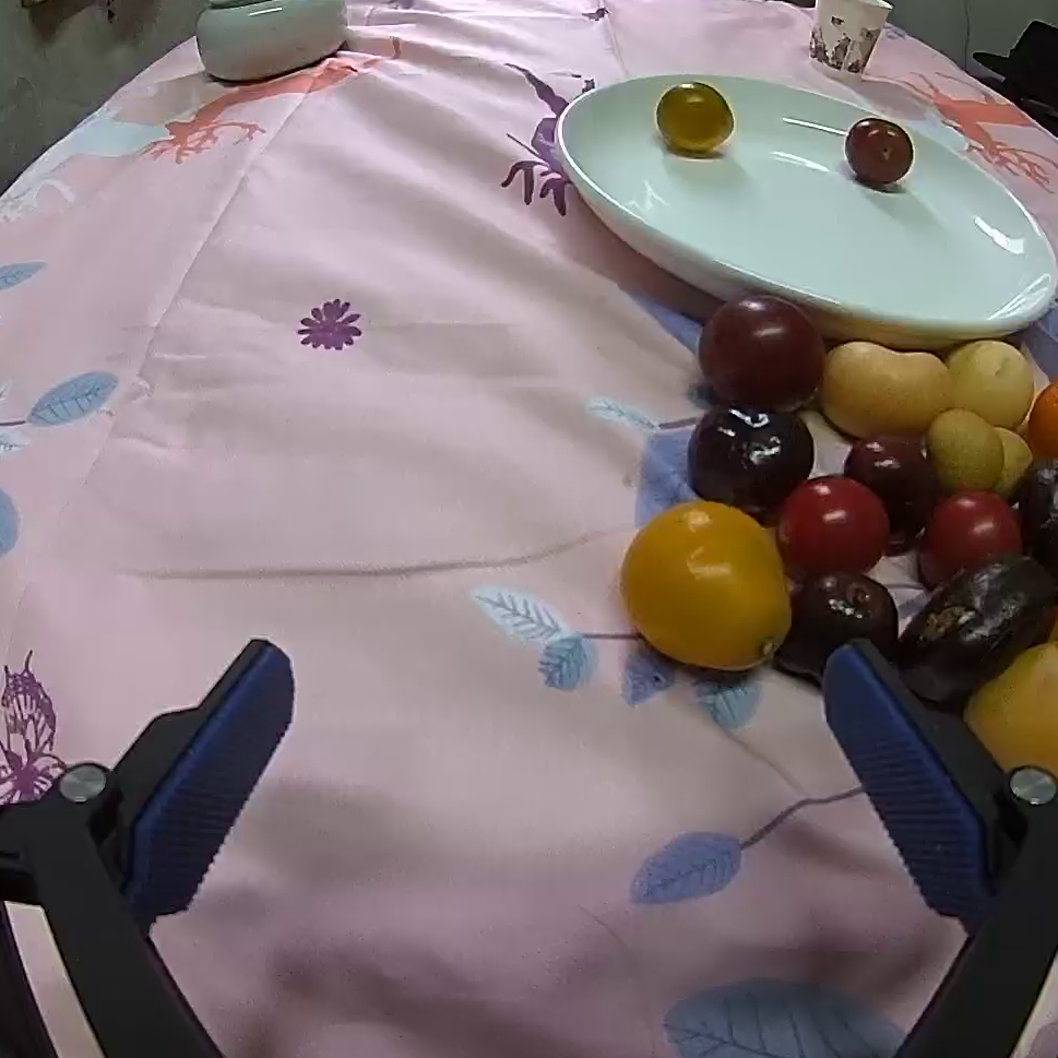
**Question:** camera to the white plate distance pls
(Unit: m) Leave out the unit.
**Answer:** 0.286

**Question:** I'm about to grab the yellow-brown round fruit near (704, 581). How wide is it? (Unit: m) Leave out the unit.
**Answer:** 0.038

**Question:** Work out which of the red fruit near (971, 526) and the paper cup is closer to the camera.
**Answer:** red fruit

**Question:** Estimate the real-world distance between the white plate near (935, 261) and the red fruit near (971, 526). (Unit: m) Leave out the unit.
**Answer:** 0.186

